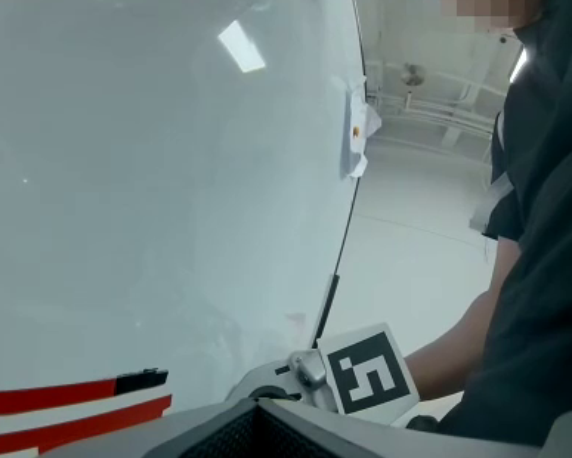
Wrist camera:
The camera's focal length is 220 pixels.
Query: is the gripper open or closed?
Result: can't tell from this view
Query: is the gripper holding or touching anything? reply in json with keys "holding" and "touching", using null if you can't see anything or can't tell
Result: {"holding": null, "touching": null}
Query: What is the distance between the camera and the red strip at (68, 393), in millimeters?
Result: 48 mm.
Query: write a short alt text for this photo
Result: a tilted view of a glossy white surface with red strips on it, next to a person in dark clothing.
